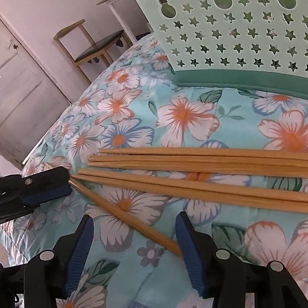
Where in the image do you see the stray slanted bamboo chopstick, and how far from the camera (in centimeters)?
(127, 217), 13.6 centimeters

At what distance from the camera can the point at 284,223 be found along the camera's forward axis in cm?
9.2

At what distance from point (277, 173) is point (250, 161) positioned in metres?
0.023

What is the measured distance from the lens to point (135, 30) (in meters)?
1.897

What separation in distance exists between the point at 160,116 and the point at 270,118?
0.361 ft

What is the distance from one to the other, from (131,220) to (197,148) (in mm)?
76

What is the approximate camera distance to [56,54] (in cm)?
143.0

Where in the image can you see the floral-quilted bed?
[292,255]

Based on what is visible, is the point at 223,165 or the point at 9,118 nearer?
the point at 223,165

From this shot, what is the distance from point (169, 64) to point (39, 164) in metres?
0.247

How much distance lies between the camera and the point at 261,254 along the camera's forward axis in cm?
8.7

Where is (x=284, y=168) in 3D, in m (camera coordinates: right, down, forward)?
(0.092, 0.007, 0.112)

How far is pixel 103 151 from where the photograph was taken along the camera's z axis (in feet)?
0.663

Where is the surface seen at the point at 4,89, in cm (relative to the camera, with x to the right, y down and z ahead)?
(-130.5, -62.0, 127.1)

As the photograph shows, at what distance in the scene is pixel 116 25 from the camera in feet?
5.671

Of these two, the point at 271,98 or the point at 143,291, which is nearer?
the point at 143,291

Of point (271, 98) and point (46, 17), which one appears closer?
point (271, 98)

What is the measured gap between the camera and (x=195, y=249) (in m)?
0.078

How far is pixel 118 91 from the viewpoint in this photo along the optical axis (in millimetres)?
270
